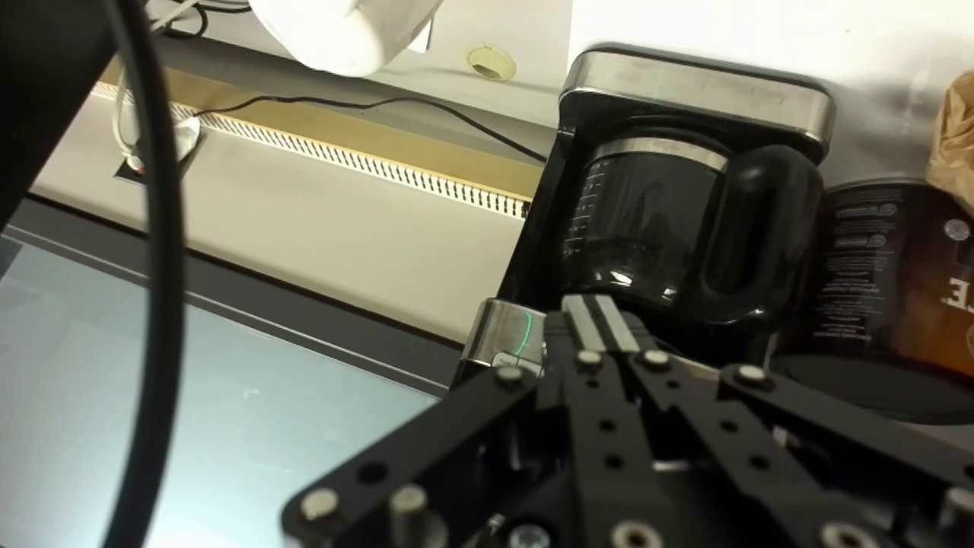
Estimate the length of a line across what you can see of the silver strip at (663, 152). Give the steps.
True size ≈ 9.8 cm
Opposite edges: (596, 148), (726, 157)
Size in the image = √((726 − 596)² + (157 − 148)²) = 130 px
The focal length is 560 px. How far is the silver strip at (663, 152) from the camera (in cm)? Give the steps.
Distance = focal length × true size / size in the image = 560 × 9.8 / 130 = 42.2 cm
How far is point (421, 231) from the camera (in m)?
0.864
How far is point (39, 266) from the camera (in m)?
1.020
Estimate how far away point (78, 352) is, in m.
0.995
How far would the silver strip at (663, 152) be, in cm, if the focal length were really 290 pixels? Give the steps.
Distance = focal length × true size / size in the image = 290 × 9.8 / 130 = 21.9 cm
